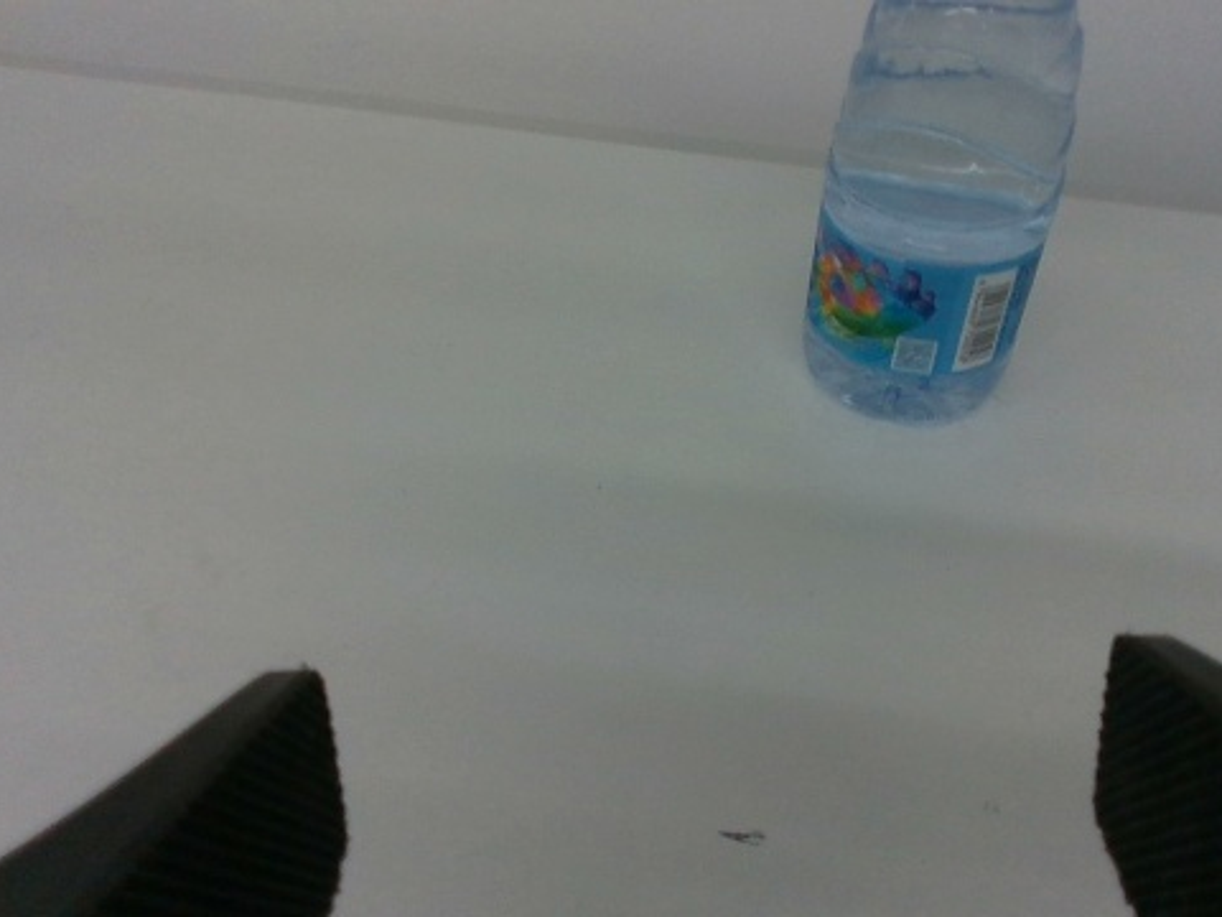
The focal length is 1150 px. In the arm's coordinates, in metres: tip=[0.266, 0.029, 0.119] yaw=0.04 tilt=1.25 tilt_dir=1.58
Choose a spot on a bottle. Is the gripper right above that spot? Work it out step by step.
Bottle: pixel (945, 215)
Spot straight below the gripper: below the image
Error right in the image ≈ 0.076 m
Error up in the image ≈ 0.235 m
Image right, in the arm's axes = (cos(yaw), sin(yaw)) = (cos(0.04), sin(0.04)) = (0.999, 0.040)
Image up, in the arm's axes = (-sin(yaw), cos(yaw)) = (-0.040, 0.999)
Move = error right × image right + error up × image up = 0.076 × (0.999, 0.040) + 0.235 × (-0.040, 0.999) = (0.067, 0.238) m
Target = tip + move = (0.266, 0.029) + (0.067, 0.238) = (0.333, 0.267) m
Distance to move = √(0.067² + 0.238²) = 0.247 m
Lined up (within 0.02 m)? 0.247 ≥ 0.02, so no
